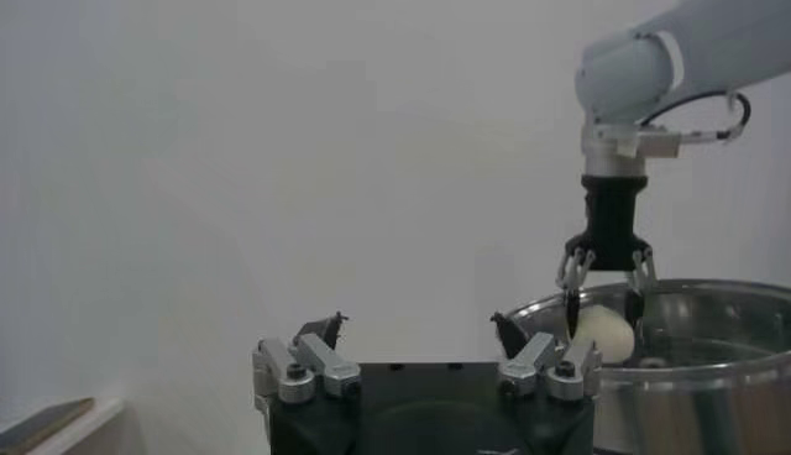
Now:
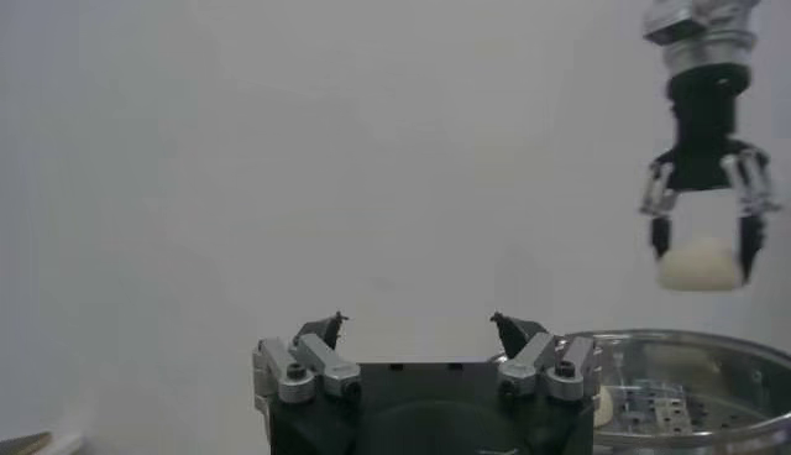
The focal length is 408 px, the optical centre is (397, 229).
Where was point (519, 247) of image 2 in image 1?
[534, 207]
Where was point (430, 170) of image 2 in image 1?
[443, 132]
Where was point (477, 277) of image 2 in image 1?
[493, 238]
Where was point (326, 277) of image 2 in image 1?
[344, 243]
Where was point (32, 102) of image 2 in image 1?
[47, 81]
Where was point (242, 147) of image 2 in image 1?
[255, 117]
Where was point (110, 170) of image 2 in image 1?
[128, 146]
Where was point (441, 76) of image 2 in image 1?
[451, 34]
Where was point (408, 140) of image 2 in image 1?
[419, 102]
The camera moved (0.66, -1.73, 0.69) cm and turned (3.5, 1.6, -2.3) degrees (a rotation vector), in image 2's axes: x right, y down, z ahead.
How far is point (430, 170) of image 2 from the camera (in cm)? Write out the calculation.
Match in image 1: (443, 132)
Lens distortion: small
Without the rotation = (443, 132) rotated by (-3.5, -1.6, 2.3) degrees = (434, 160)
Parallax in y = 160 - 170 = -10 px
Pixels from centre = 160 - 229 = -69 px
Depth = (focal length * move down - pixels from centre * move ahead) / parallax = (408 * (-1.73) - (-69) * 0.69) / (-10) = (-705.84 - (-47.61)) / (-10) = -658.23 / (-10) = 65.8 cm
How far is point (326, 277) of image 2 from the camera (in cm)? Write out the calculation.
Match in image 1: (344, 243)
Lens distortion: small
Without the rotation = (344, 243) rotated by (-3.5, -1.6, 2.3) degrees = (331, 266)
Parallax in y = 266 - 277 = -11 px
Pixels from centre = 266 - 229 = 37 px
Depth = (focal length * move down - pixels from centre * move ahead) / parallax = (408 * (-1.73) - 37 * 0.69) / (-11) = (-705.84 - 25.53) / (-11) = -731.37 / (-11) = 66.5 cm
